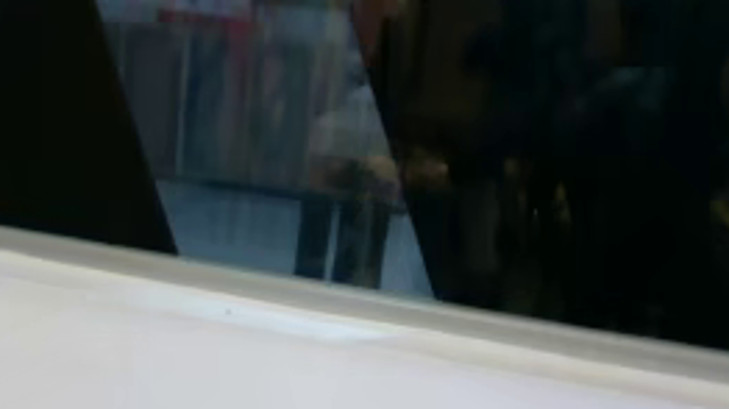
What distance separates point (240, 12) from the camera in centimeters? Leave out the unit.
68.3
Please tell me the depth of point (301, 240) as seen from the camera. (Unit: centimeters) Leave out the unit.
71.0
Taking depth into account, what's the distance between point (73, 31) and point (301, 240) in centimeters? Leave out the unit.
24.5
